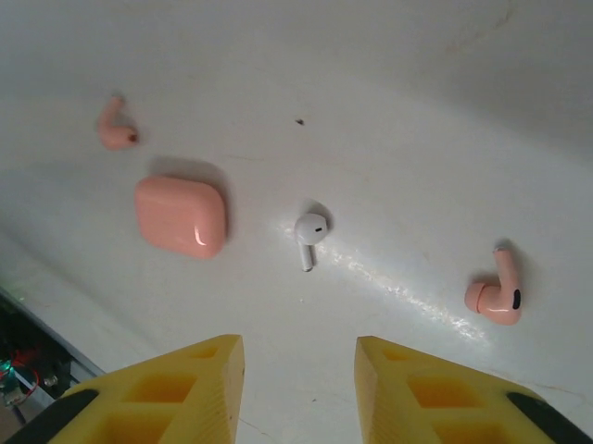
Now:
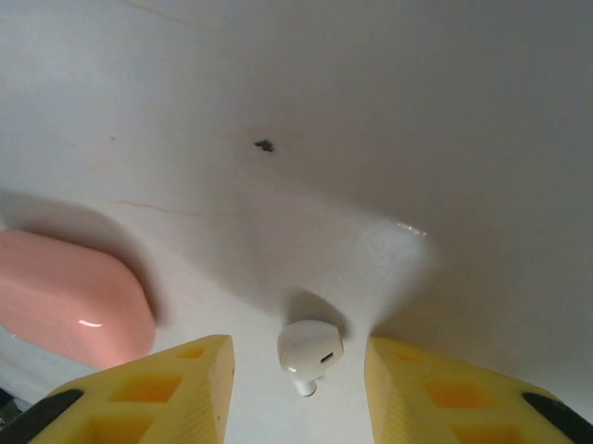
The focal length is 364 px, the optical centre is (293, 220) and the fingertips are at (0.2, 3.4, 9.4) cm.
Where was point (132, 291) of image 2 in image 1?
[219, 205]
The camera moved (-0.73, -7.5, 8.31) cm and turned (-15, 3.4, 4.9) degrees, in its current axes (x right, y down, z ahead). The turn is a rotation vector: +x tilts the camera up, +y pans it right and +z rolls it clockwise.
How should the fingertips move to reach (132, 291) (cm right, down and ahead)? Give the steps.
Match in image 1: (219, 205)
Lens distortion: small
Corrected for the turn = (219, 205) rotated by (15, -3.4, -4.9) degrees = (187, 113)
Parallax in y = 113 - 291 = -178 px
Pixels from centre = 113 - 220 = -107 px
Depth = (focal length * move down - pixels from centre * move ahead) / parallax = (364 * (-7.5) - (-107) * 8.31) / (-178) = (-2730 - (-889.17)) / (-178) = -1840.83 / (-178) = 10.3 cm
Right of the camera = (x - centre x) * depth / focal length = (132 - 293) * 10.3 / 364 = -4.6 cm
Down from the camera = (y - centre y) * depth / focal length = (291 - 220) * 10.3 / 364 = 2.0 cm
From the fingertips = (right, down, depth) - fingertips = (-4.6, 2.0, 10.3) - (0.2, 3.4, 9.4) = (-4.8, -1.4, 0.9) cm
Would closing now pinch that exact spot? maybe
